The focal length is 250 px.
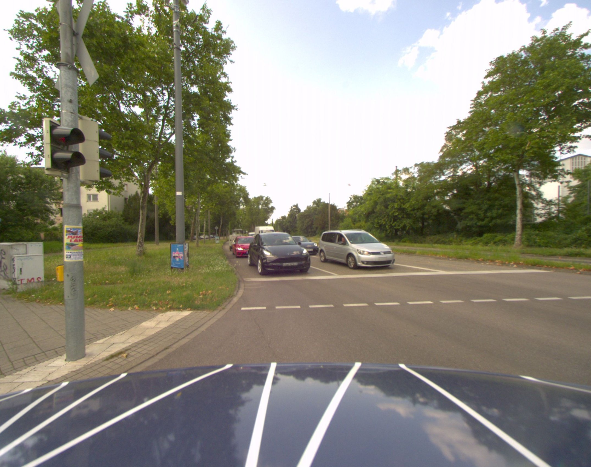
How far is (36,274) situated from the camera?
6.83 meters

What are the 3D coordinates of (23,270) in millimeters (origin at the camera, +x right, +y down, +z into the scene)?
(-7973, 1086, 6585)

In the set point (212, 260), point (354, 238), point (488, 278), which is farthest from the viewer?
point (212, 260)

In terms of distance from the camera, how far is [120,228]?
35.4 m

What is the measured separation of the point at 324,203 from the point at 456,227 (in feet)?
133

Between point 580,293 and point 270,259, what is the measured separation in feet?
27.3

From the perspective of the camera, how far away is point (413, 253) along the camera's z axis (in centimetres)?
1554

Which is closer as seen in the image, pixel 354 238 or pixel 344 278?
pixel 344 278

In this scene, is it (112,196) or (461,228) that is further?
(112,196)

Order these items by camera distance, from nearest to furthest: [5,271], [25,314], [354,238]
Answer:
[25,314] → [5,271] → [354,238]

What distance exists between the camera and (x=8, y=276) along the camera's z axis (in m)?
6.49

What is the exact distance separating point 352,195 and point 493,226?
52.9 m

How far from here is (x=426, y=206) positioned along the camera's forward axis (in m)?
30.1

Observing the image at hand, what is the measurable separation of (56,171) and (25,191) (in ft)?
93.2

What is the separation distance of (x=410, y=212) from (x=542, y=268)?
21.2 metres

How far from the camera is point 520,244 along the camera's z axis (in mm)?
20231

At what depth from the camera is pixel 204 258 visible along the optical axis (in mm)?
14831

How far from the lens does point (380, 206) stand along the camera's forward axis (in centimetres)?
3076

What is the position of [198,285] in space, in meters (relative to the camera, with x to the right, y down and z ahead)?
(-2.86, 1.53, 7.00)

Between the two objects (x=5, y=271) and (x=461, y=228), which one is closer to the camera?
(x=5, y=271)

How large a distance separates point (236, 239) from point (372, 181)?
74.5 feet

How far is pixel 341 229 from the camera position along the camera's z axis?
5583 cm

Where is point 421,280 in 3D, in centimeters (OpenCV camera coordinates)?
(406, 154, 850)
